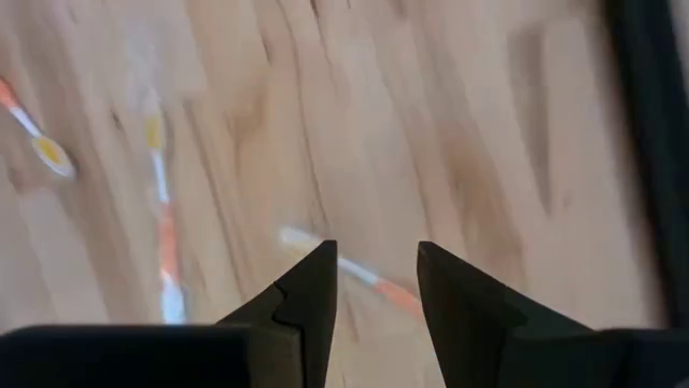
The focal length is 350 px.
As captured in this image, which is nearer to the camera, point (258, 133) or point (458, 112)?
point (458, 112)

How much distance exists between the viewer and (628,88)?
0.184m

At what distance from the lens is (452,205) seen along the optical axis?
0.686ft

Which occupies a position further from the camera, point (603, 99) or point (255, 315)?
point (603, 99)

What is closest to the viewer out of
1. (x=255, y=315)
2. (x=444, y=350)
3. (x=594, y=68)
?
(x=255, y=315)

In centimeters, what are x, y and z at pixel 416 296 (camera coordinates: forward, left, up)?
(21.9, -4.5, -6.4)

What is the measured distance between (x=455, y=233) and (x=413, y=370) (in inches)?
3.68

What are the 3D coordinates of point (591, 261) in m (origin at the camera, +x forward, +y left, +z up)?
(0.198, -0.141, -0.038)

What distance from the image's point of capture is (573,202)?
0.645ft

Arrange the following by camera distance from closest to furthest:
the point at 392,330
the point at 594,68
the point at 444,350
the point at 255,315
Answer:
the point at 255,315
the point at 444,350
the point at 594,68
the point at 392,330

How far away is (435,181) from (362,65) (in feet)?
0.272

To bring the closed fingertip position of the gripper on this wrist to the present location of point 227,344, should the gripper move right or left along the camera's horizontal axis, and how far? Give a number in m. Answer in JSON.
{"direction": "left", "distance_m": 0.022}

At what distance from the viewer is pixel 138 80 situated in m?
0.239

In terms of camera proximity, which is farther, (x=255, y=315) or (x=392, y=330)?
(x=392, y=330)

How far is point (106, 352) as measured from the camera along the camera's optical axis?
0.114 ft

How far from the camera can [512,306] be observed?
6.5 cm

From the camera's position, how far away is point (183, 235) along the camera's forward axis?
24.5cm

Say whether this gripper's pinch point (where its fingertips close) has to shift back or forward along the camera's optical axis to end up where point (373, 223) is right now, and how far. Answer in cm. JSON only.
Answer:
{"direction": "forward", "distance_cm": 11.0}

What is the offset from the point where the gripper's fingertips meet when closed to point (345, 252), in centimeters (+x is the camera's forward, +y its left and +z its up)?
(11.5, 1.1, -1.9)

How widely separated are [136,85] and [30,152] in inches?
4.12

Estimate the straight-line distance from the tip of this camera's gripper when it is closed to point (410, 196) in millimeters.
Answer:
110

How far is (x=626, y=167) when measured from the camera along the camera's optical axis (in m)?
0.190

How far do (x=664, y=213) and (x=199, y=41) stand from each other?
289 mm

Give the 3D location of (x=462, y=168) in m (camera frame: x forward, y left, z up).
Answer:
(0.206, -0.069, 0.016)

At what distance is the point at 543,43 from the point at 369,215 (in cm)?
13.7

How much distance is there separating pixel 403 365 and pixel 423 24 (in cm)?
21.1

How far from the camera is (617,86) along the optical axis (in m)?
0.187
